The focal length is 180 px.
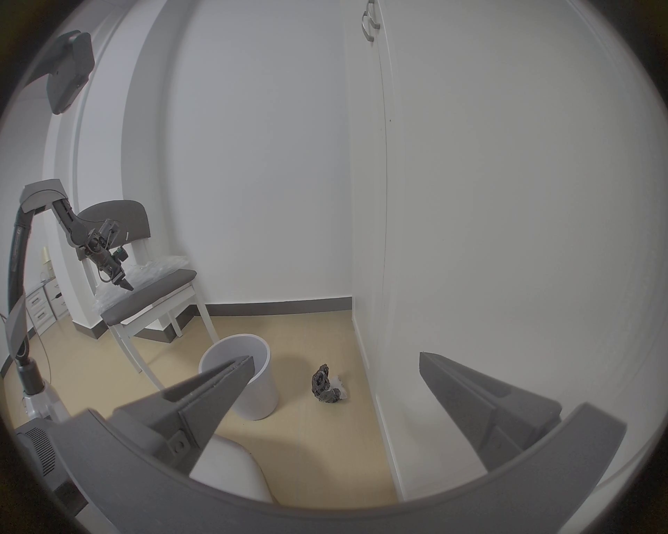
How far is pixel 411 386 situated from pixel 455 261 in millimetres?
214

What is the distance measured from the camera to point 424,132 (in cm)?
16.2

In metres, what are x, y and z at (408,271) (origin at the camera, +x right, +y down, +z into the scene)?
(0.112, 0.005, 0.254)

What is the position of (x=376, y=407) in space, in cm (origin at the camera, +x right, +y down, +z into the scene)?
(13.5, 42.7, 45.5)

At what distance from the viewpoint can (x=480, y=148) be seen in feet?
0.321

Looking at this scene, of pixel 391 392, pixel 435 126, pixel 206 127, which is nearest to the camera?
pixel 435 126

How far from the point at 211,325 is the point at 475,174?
96.1 cm

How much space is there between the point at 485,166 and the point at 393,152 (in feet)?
0.620

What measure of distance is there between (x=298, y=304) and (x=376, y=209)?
0.820 m

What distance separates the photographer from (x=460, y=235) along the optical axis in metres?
0.142

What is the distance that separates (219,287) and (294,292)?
0.475 metres

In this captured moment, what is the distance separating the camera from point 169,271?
0.548m

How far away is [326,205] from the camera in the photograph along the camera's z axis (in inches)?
34.39

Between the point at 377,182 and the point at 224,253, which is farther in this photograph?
the point at 224,253

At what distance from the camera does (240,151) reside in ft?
2.413

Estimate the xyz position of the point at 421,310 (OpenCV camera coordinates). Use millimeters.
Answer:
(118, 57, 221)

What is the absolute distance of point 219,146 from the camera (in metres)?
0.711

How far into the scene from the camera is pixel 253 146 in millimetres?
734

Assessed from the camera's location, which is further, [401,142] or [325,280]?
[325,280]

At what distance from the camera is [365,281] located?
0.540 metres

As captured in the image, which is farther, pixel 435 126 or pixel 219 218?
pixel 219 218

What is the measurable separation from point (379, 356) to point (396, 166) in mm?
417

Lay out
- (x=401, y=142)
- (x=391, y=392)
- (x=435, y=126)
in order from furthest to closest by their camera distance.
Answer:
(x=391, y=392) → (x=401, y=142) → (x=435, y=126)
